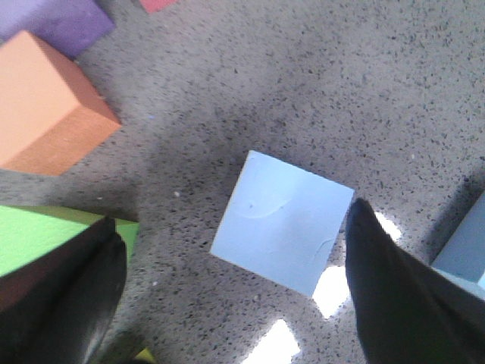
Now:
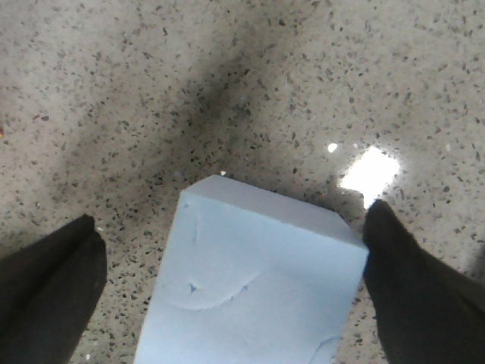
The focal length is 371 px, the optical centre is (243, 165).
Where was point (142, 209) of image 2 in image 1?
[206, 182]
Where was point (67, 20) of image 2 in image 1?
[174, 59]
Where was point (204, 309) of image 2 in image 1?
[256, 218]
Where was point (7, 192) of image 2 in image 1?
[117, 163]
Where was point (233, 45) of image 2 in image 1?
[278, 82]
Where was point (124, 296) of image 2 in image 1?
[187, 240]
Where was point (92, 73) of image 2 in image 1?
[186, 92]
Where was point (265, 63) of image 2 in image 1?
[297, 94]
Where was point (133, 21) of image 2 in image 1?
[217, 63]
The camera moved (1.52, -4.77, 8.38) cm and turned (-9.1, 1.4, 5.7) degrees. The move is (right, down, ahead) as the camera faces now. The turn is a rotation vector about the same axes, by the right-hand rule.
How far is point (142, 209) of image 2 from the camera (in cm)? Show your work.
Match in image 1: (206, 182)
Lens distortion: small
With the camera's turn undone = (206, 182) rotated by (9.1, -1.4, -5.7) degrees = (196, 127)
Disparity in y = 127 - 209 = -82 px
Pixels from centre = 127 - 165 = -38 px
Depth = (focal length * move down - pixels from centre * move ahead) / disparity = (371 * (-4.77) - (-38) * 8.38) / (-82) = (-1769.67 - (-318.44)) / (-82) = -1451.23 / (-82) = 17.7 cm
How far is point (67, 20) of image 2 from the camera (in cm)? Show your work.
Match in image 1: (174, 59)
Lens distortion: small
With the camera's turn undone = (174, 59) rotated by (9.1, -1.4, -5.7) degrees = (146, 0)
Disparity in x = 146 - 67 = 79 px
Pixels from centre = 146 - 243 = -97 px
Depth = (focal length * move right - pixels from centre * move ahead) / disparity = (371 * 1.52 - (-97) * 8.38) / 79 = (563.92 - (-812.86)) / 79 = 1376.78 / 79 = 17.4 cm
